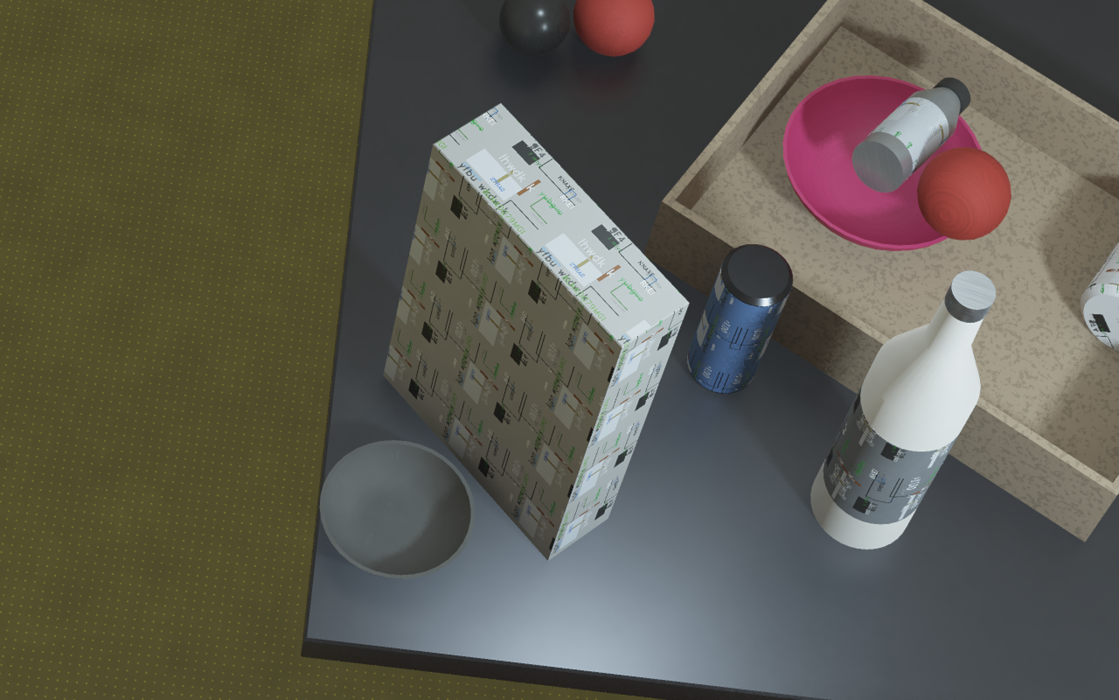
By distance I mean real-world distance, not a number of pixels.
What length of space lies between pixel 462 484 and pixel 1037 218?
0.547 meters

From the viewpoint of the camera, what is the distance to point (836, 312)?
2.154 meters

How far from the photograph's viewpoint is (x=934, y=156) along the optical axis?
7.607 ft

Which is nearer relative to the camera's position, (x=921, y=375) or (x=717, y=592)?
(x=921, y=375)

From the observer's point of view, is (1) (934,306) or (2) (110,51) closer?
(1) (934,306)

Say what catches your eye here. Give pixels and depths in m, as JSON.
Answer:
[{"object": "can", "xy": [740, 318], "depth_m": 2.096}, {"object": "bottle", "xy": [903, 422], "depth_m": 1.988}]

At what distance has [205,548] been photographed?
3094 millimetres

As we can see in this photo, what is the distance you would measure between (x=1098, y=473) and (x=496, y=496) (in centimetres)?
43.9

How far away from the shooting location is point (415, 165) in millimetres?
2252

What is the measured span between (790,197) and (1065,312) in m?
0.233

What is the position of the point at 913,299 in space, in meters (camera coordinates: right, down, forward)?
(0.276, -0.039, 2.259)

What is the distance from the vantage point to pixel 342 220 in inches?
131.30

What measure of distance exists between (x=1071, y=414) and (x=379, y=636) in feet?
1.877

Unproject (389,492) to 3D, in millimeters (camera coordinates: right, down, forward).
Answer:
(-123, 103, 2097)

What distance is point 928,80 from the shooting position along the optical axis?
7.786 ft

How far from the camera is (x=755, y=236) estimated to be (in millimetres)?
2266

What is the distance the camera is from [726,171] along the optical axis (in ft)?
7.525

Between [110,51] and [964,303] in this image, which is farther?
[110,51]
